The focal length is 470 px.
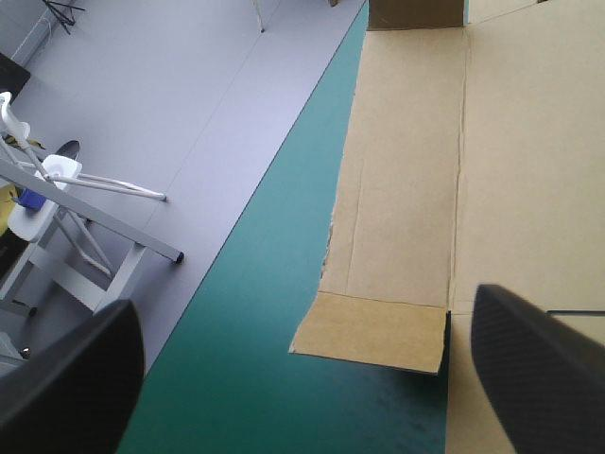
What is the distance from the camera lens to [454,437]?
11.55 inches

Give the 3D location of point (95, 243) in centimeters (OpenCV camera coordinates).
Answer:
(-87.4, 17.1, 202.2)

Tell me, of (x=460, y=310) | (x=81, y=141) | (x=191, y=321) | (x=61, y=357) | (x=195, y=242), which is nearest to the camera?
(x=61, y=357)

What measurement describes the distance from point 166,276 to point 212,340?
1567mm

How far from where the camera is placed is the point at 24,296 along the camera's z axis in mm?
2448

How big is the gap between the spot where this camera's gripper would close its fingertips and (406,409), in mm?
237

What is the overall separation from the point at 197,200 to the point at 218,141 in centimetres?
31.9

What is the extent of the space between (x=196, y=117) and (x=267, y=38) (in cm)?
55.5

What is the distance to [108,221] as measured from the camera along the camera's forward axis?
1.595 m

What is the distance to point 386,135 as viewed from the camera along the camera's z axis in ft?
1.479

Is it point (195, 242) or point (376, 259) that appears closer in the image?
point (376, 259)

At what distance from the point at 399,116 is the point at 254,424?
30.3 centimetres

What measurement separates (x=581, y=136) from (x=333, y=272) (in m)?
0.215

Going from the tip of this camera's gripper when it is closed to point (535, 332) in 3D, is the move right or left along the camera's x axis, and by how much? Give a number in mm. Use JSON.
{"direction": "right", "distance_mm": 44}

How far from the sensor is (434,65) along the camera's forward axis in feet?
1.501

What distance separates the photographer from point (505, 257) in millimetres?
328

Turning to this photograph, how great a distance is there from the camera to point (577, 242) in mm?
306

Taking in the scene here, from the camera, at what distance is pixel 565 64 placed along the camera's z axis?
37.3 centimetres

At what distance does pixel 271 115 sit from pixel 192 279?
787mm

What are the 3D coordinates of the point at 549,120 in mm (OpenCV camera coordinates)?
(190, -63, 358)

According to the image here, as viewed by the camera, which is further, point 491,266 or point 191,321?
point 191,321

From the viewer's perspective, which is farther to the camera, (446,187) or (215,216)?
(215,216)

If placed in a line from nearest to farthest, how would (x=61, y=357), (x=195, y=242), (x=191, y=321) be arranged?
(x=61, y=357) → (x=191, y=321) → (x=195, y=242)

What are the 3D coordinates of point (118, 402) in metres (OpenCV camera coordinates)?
(-0.040, 0.045, 0.106)

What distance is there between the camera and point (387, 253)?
387mm

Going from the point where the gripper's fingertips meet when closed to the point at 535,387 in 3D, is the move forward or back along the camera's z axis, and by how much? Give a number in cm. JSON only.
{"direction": "back", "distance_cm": 2.9}

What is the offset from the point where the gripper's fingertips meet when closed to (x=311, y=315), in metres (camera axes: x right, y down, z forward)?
(0.007, 0.043, 0.192)
